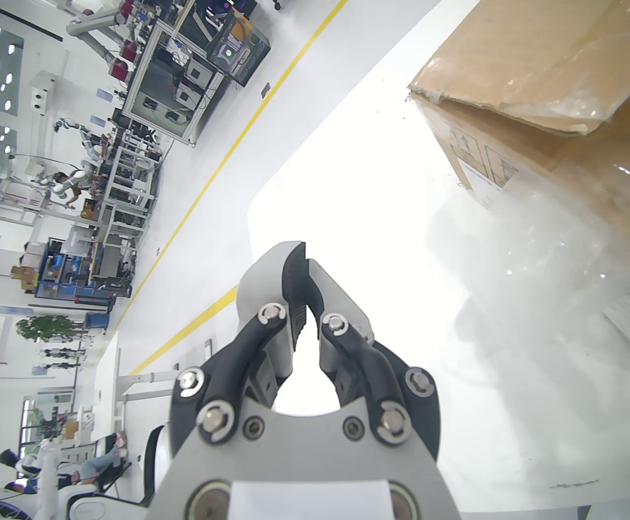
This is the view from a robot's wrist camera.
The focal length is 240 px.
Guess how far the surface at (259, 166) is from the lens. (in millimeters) 1940 millimeters
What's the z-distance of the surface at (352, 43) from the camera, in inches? 57.2 inches
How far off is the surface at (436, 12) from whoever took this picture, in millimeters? 338 millimeters
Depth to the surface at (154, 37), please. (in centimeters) 224.9 centimeters
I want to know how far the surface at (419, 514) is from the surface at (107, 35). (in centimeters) 444.3 centimeters
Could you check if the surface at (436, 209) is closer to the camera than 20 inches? yes
